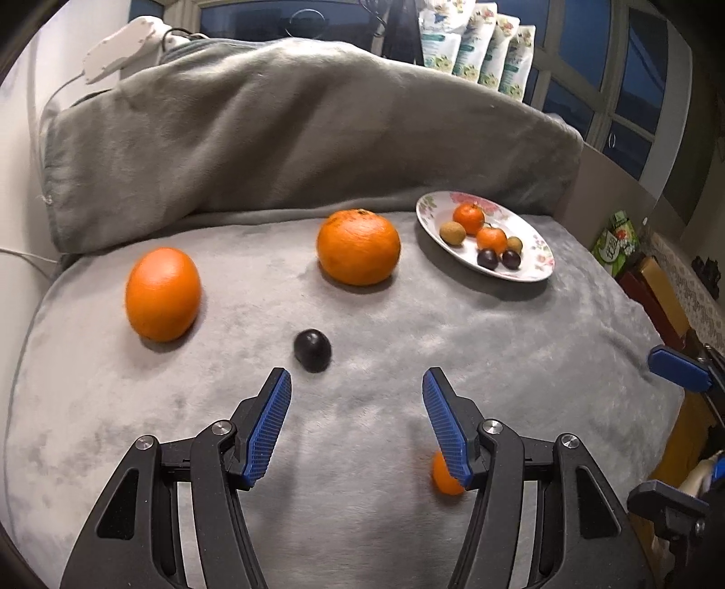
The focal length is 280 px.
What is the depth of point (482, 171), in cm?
34.4
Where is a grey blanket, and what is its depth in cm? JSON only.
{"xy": [272, 136], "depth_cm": 24.0}
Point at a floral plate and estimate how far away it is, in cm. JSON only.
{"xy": [539, 267], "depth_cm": 26.3}
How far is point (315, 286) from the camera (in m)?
0.234
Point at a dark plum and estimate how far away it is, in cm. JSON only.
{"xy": [311, 350], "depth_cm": 17.2}
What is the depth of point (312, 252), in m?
0.266
